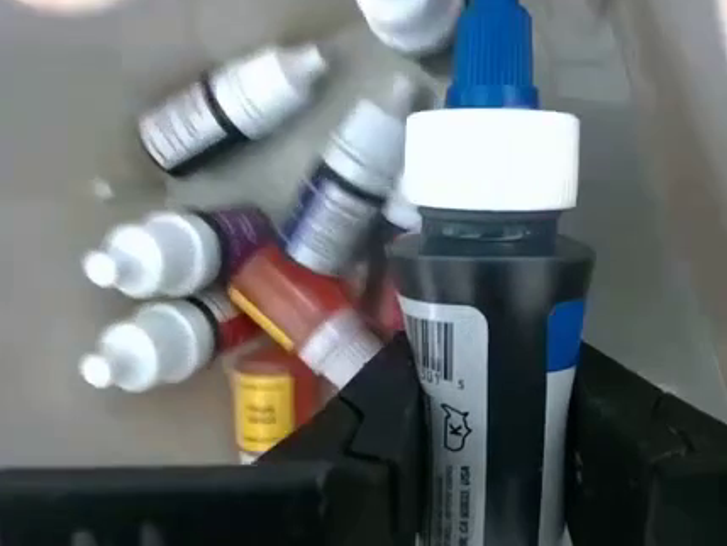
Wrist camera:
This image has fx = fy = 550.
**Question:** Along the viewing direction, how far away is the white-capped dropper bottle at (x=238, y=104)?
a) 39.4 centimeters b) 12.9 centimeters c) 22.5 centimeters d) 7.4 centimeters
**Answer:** b) 12.9 centimeters

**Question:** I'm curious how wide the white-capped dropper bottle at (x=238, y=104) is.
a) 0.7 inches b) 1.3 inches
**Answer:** a) 0.7 inches

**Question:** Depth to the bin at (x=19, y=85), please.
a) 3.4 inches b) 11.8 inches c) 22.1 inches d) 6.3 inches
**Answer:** d) 6.3 inches

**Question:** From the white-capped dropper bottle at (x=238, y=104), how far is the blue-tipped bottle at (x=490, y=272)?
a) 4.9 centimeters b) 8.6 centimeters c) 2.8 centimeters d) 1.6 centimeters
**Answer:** b) 8.6 centimeters

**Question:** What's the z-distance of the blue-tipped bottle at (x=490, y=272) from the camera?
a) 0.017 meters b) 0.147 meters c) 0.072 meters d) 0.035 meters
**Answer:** c) 0.072 meters

